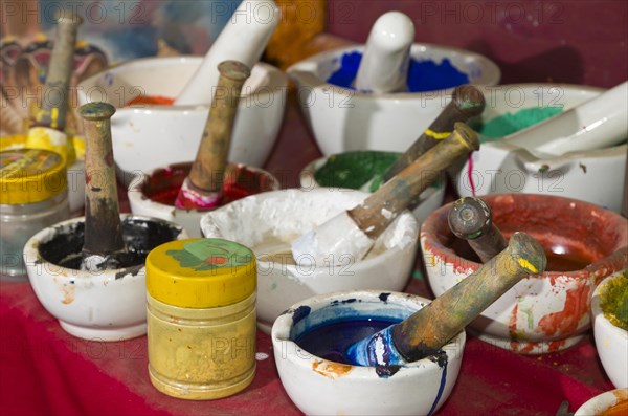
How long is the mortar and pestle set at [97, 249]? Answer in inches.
5.7 in

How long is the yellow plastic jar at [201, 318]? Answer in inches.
3.6 in

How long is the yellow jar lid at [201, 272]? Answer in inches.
2.4 in

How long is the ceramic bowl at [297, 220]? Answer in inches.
5.4 in

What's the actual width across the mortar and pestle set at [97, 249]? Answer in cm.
9.9 cm

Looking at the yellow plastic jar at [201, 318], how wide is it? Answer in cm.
6.2 cm

